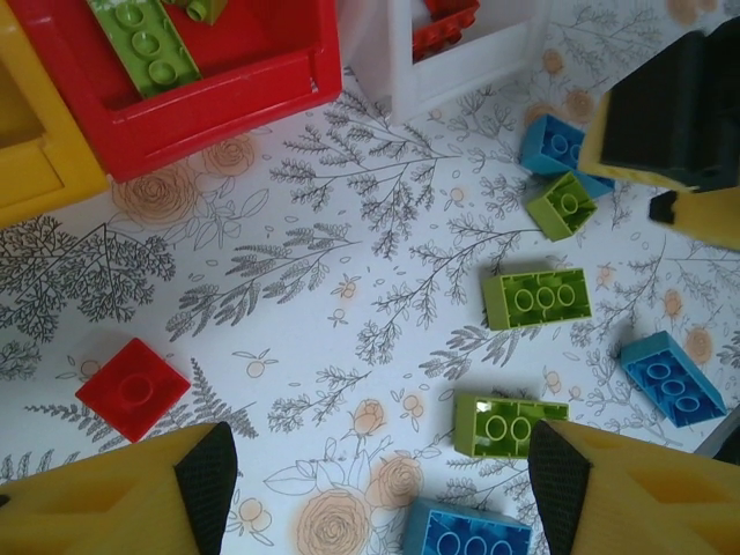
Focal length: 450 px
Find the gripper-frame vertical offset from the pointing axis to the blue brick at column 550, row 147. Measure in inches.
Move 0.8 in up.
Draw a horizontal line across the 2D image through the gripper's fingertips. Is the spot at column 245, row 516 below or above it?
In the 2D image, the spot at column 245, row 516 is below the gripper's fingertips.
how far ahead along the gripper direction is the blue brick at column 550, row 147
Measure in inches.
It's 9.1 in.
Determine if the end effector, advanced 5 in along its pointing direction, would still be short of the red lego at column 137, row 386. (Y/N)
N.
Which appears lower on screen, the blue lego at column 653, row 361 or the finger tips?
In the picture, the finger tips appear lower than the blue lego at column 653, row 361.
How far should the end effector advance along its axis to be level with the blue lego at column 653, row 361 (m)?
About 0.168 m, forward only.
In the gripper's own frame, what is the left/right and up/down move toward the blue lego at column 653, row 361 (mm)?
Shift 179 mm right and 103 mm down.
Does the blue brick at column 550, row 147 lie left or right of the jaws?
Right!
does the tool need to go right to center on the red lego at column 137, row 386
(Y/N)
N.
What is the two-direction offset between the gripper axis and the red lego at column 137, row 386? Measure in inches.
You'd move 4.0 in left and 2.0 in down.
